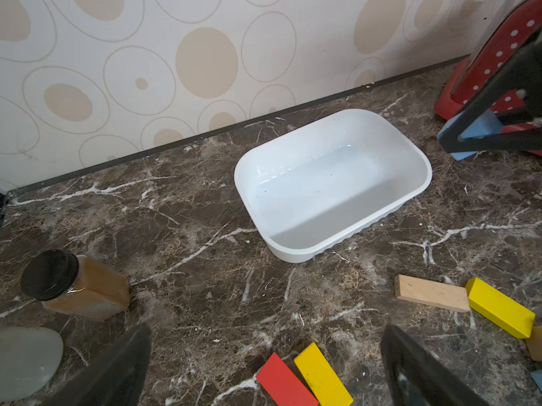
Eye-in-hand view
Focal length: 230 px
If someone wants to set a spoon beside the black lid on the side opposite the gripper, which side, right or left, in the camera's view should they use? Answer: Left.
Is the spice bottle seen at 76,286 inside a full-height crop that spans from the image's right edge to the gripper? Answer: No.
To approach the black lid from its side facing away from the gripper, should you come in from the left or right, in the camera's view? Answer: Left.
